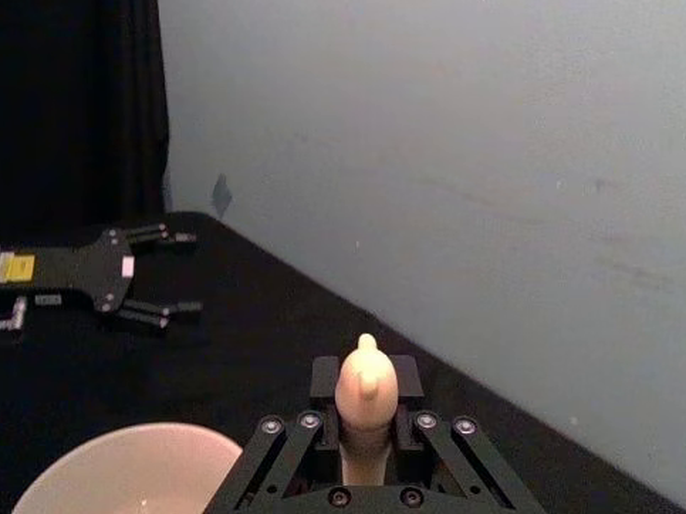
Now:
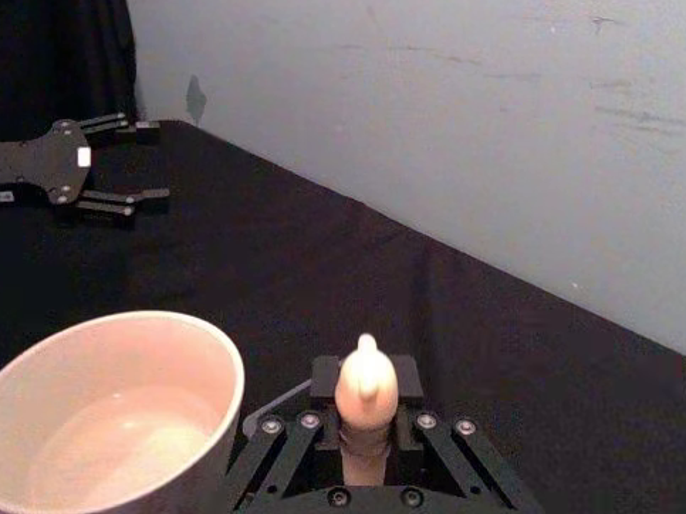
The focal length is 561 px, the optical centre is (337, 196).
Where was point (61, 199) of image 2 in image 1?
[105, 307]
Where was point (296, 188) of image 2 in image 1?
[311, 294]
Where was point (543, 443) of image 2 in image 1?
out of view
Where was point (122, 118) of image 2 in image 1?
[163, 229]
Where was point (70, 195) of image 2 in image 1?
[113, 303]
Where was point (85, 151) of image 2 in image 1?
[129, 260]
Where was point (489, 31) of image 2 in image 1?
[501, 177]
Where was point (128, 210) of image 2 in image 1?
[163, 322]
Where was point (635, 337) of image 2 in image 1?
[631, 481]
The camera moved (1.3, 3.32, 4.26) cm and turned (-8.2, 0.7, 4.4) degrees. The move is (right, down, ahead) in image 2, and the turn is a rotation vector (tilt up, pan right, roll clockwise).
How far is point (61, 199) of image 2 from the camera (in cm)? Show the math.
Match in image 1: (105, 307)
Lens distortion: small
Without the rotation = (105, 307) rotated by (8.2, -0.7, -4.4) degrees = (108, 243)
Shift in x = 108 − 61 = 47 px
Pixels from centre = 108 − 337 = -229 px
Depth = (focal length × move right − pixels from centre × move ahead) / shift = (561 × 1.3 − (-229) × 4.26) / 47 = (729.3 − (-975.54)) / 47 = 1704.84 / 47 = 36.3 cm
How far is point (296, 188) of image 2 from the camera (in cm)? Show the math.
Match in image 1: (311, 294)
Lens distortion: small
Without the rotation = (311, 294) rotated by (8.2, -0.7, -4.4) degrees = (309, 215)
Shift in y = 215 − 188 = 27 px
Pixels from centre = 215 − 196 = 19 px
Depth = (focal length × move down − pixels from centre × move ahead) / shift = (561 × 3.32 − 19 × 4.26) / 27 = (1862.52 − 80.94) / 27 = 1781.58 / 27 = 66.0 cm
